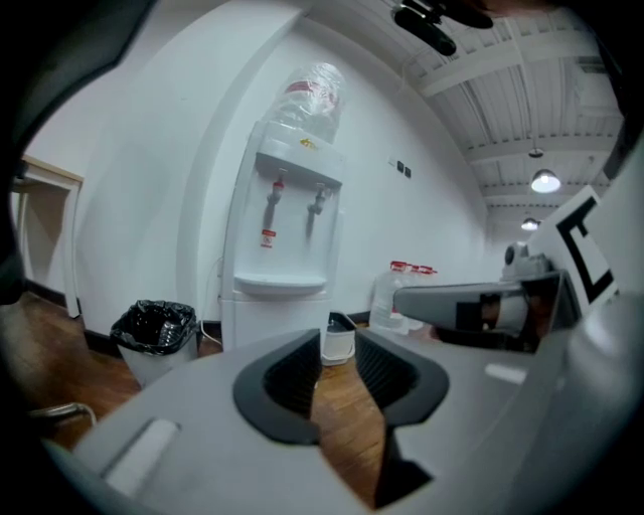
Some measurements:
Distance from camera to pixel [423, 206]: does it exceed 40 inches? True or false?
true
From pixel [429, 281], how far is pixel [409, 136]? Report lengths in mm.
1528
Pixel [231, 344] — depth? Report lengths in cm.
30.2
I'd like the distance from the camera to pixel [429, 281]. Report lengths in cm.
114.4
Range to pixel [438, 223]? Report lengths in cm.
157.4
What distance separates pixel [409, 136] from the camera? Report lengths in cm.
127.1
